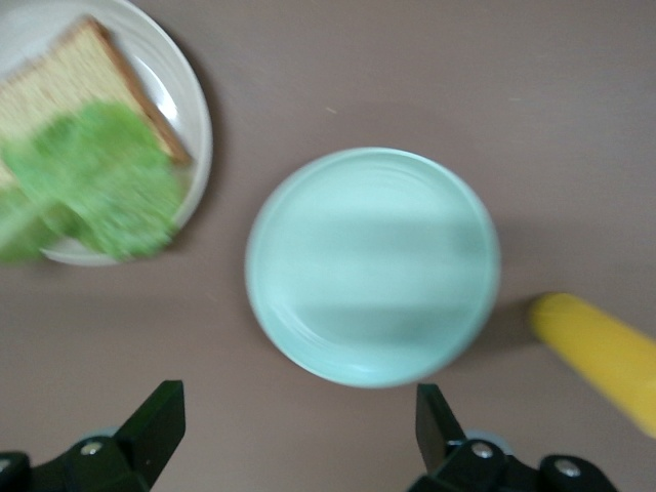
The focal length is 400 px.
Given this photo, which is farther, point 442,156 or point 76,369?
point 76,369

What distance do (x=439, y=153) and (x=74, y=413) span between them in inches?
16.12

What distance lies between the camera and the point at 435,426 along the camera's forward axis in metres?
0.12

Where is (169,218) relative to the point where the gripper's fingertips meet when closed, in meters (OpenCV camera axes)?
(-0.114, -0.082, 0.143)

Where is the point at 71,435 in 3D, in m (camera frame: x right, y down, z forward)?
(-0.249, 0.180, 0.376)

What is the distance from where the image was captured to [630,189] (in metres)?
0.34

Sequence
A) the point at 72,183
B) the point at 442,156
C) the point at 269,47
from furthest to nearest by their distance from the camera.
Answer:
the point at 442,156 → the point at 269,47 → the point at 72,183

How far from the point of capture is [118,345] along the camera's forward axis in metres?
0.36

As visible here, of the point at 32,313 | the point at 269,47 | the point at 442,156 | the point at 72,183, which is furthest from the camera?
the point at 32,313

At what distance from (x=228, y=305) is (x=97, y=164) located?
0.498 ft

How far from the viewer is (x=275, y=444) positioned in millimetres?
384

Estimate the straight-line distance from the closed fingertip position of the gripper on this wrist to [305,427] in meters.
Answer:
0.25

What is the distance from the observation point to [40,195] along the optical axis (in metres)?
0.28

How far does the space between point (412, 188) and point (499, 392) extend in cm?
21.7

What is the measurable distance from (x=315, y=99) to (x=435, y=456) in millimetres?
270

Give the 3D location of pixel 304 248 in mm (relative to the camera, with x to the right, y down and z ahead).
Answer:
(-22, 1, 334)

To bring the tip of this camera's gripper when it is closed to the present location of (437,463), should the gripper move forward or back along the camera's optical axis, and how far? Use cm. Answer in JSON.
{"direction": "back", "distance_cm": 4.6}

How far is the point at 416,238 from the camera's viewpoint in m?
0.34

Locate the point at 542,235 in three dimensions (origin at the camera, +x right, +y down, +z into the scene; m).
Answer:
(0.185, -0.011, 0.345)

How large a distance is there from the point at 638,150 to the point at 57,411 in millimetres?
569

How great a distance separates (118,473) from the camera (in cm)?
9.4

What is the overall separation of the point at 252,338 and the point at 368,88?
0.775 feet

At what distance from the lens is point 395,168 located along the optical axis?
31.3 cm

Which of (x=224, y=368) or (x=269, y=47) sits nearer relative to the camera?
(x=269, y=47)

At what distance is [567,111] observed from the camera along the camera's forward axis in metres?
0.32

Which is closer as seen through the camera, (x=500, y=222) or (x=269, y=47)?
(x=269, y=47)

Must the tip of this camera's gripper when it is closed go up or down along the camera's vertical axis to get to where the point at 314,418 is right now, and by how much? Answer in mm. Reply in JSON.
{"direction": "down", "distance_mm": 104}
